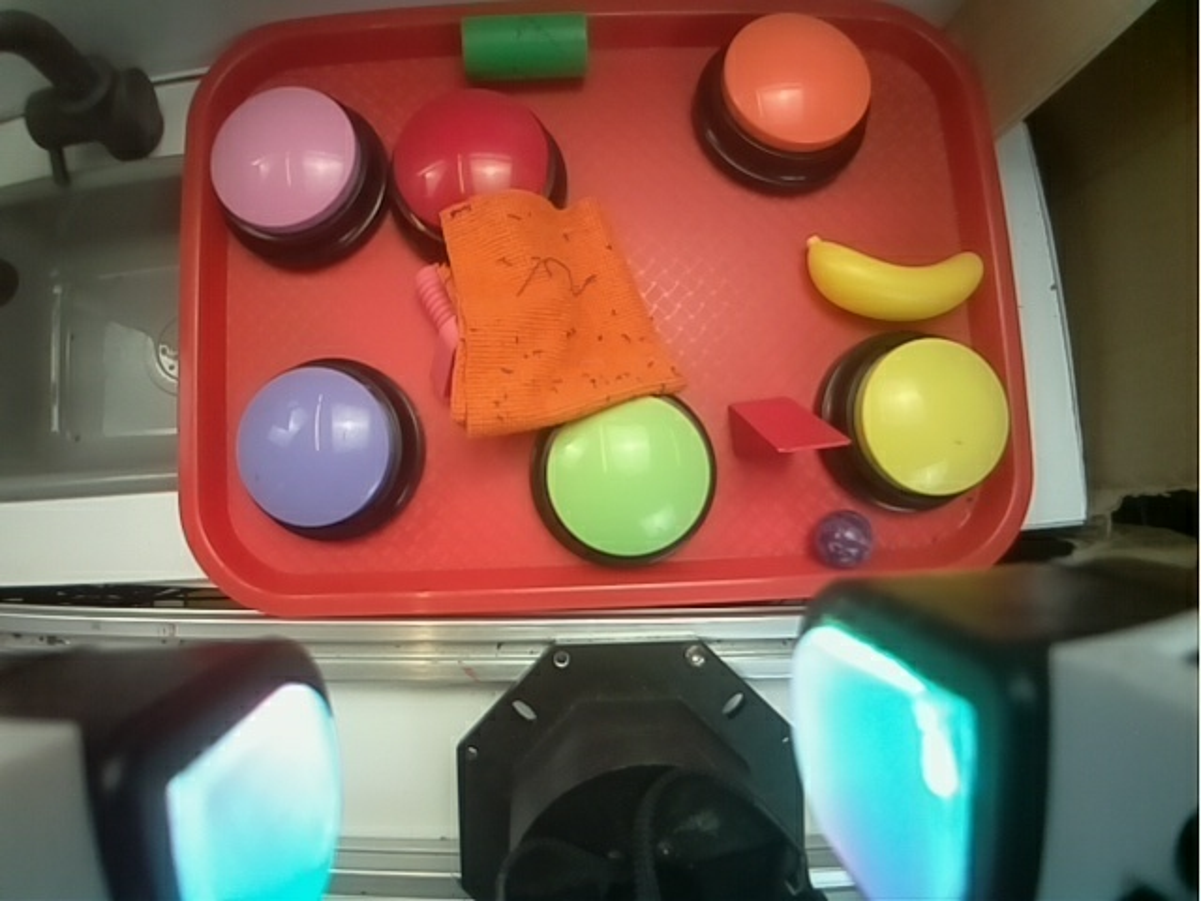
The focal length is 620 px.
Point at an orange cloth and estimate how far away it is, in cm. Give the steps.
Pixel: (556, 310)
Opposite edges: (516, 189), (573, 421)
Apparent span = sqrt((573 - 516)**2 + (421 - 189)**2) = 239 px
Actual span ~ 10.1 cm
Depth = focal length * actual span / apparent span = 620 * 10.1 / 239 = 26.2 cm
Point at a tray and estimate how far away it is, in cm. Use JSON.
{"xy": [620, 565], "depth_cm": 27.8}
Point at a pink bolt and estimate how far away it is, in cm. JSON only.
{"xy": [440, 323], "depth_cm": 27.7}
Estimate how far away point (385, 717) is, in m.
0.288
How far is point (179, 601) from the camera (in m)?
0.294
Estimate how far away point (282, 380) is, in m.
0.264
